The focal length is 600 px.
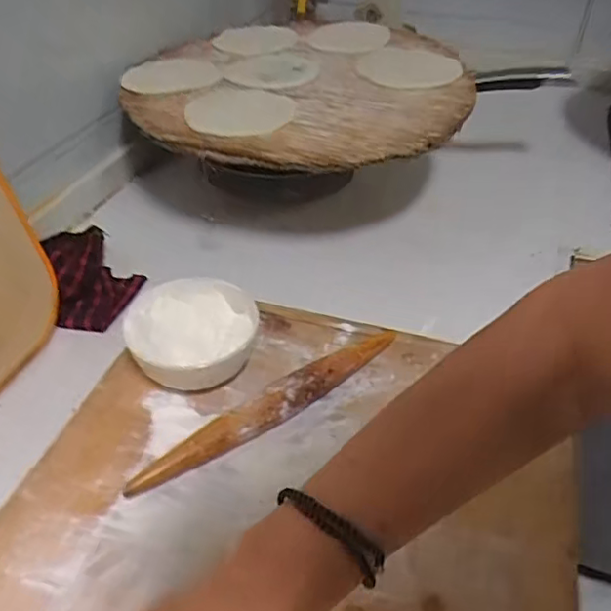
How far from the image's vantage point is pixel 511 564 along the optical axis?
15.90 inches

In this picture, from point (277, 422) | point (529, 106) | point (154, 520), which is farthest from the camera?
point (529, 106)

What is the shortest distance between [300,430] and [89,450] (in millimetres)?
165

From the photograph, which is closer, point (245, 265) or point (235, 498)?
point (235, 498)

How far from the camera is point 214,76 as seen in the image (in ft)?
2.61

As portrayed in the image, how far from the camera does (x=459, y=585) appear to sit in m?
0.39

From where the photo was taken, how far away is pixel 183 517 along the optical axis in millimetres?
425

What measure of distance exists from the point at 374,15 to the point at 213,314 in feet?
2.11

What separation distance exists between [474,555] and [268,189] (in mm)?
591

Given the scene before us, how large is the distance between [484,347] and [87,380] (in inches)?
15.63

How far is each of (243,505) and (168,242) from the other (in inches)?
16.00

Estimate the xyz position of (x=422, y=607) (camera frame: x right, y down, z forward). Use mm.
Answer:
(74, 191, 379)

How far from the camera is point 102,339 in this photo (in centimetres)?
59.5

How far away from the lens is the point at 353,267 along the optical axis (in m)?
0.75

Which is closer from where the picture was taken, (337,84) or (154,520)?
(154,520)

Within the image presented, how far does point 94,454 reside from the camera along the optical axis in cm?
46.5

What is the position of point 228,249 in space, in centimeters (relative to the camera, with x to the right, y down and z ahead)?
(-9.5, -6.9, 74.0)

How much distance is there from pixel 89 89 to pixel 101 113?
31 millimetres

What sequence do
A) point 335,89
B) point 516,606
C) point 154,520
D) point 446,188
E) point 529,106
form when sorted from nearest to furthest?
point 516,606 < point 154,520 < point 335,89 < point 529,106 < point 446,188

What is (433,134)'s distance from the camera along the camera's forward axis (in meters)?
0.64

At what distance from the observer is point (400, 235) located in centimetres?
75.0

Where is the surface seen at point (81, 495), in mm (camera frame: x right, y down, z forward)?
(-163, 138, 437)
